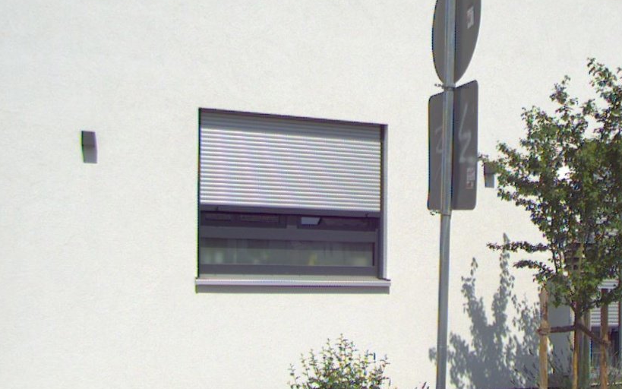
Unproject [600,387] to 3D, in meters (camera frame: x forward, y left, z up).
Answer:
(5.68, -2.31, -1.47)

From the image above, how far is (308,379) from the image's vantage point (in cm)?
562

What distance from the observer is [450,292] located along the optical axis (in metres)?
6.91

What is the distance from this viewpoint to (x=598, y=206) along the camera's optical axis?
5.64 m

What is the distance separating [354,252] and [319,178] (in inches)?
29.2

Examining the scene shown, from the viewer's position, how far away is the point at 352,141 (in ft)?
22.5

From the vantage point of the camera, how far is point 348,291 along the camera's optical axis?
6.65 meters

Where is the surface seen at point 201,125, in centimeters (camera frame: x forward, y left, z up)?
(648, 90, 54)

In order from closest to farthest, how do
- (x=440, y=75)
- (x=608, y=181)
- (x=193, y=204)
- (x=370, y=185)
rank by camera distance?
(x=440, y=75) → (x=608, y=181) → (x=193, y=204) → (x=370, y=185)

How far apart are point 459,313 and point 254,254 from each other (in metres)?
1.99

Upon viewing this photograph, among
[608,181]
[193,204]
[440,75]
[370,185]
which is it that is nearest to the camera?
[440,75]

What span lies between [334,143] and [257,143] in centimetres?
69

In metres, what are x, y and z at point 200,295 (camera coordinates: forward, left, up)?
(6.29, 0.91, -0.82)

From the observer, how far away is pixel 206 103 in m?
6.45

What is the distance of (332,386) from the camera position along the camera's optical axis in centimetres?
550

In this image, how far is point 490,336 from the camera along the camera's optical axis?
698cm

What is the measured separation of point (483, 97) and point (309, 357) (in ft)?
9.63

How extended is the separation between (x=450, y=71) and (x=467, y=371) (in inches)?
157

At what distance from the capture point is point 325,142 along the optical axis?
6.80 meters

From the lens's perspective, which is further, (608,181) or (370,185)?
(370,185)

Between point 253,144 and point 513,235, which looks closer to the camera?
point 253,144

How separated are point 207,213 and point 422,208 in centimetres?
321
